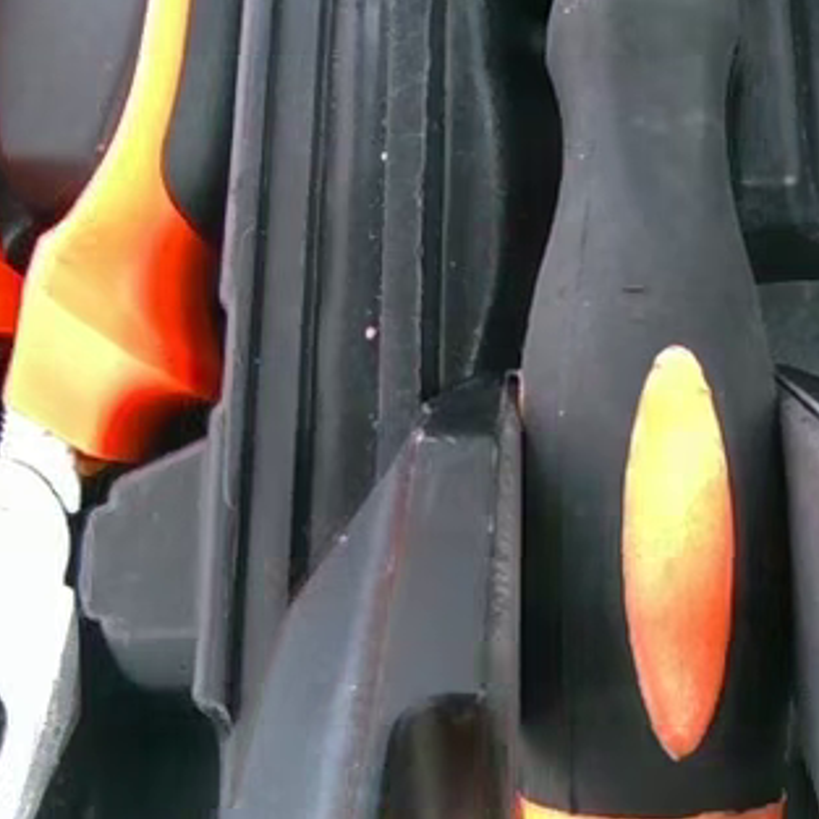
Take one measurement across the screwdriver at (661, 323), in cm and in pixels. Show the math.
Physical span: about 1.8 cm
Edges: (532, 323), (760, 323)
Span in the image = 760 - 532 = 228 px
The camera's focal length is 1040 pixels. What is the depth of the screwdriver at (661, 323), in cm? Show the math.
Distance = focal length * physical span / span in the image = 1040 * 1.8 / 228 = 8.2 cm
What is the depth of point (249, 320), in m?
0.099
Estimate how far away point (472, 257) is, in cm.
10.2
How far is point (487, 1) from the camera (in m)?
0.108
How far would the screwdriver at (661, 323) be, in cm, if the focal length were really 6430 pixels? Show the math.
Distance = focal length * physical span / span in the image = 6430 * 1.8 / 228 = 50.8 cm
